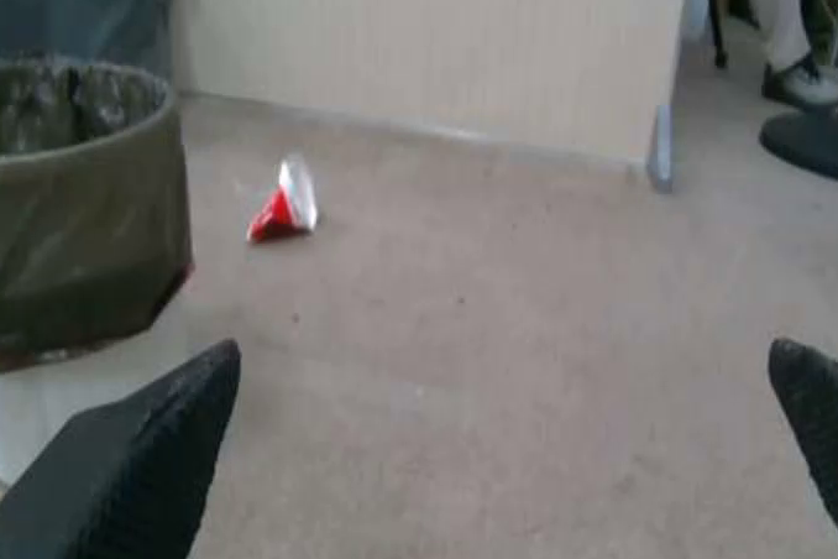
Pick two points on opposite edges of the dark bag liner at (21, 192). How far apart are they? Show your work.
True size ~ 27.0 cm
Opposite edges: (11, 58), (34, 362)
Size in pixels = sqrt((34 - 11)**2 + (362 - 58)**2) = 305 px
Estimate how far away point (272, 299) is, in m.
0.817
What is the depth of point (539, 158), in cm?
133.5
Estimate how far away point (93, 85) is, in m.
0.618
